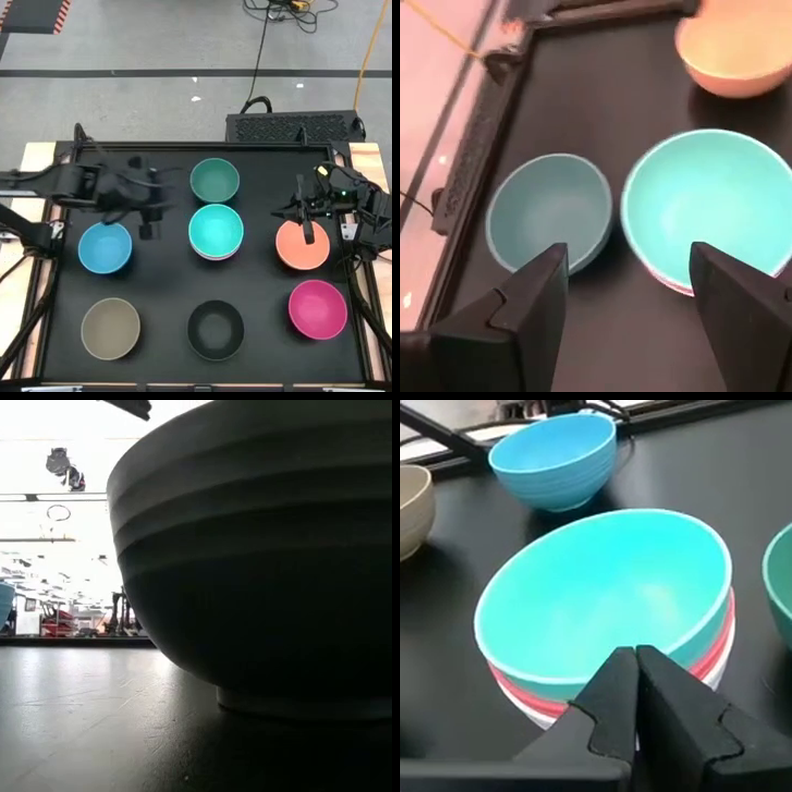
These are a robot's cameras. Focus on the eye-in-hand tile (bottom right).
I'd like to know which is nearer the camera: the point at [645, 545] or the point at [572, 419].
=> the point at [645, 545]
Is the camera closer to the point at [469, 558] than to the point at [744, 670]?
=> no
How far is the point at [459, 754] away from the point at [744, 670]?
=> 21.3 cm
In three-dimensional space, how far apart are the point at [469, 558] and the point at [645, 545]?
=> 27.4 cm
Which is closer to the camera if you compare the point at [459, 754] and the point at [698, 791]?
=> the point at [698, 791]
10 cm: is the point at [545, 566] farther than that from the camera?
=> yes
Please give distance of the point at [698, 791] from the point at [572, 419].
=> 58.1 cm
